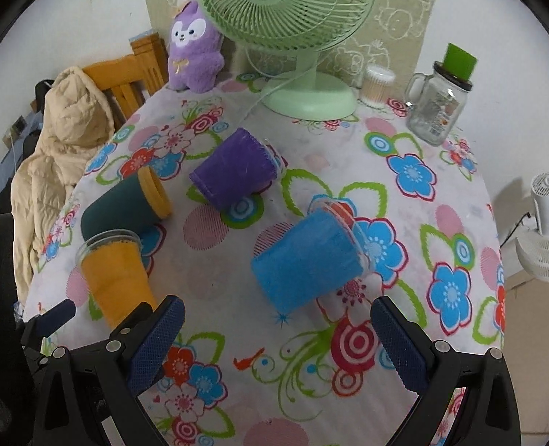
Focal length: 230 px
Query: From where this photo was taken, how far away is point (375, 346) in inches? Round it. Say it as you would aloud.
Result: Seven inches
Query: depth check: point (256, 406) beyond point (459, 172)?
Result: No
Query: Please determine how far apart point (334, 287) and point (95, 170) are. In inches, please. Round it. Say it as you would aloud.
Result: Sixteen inches
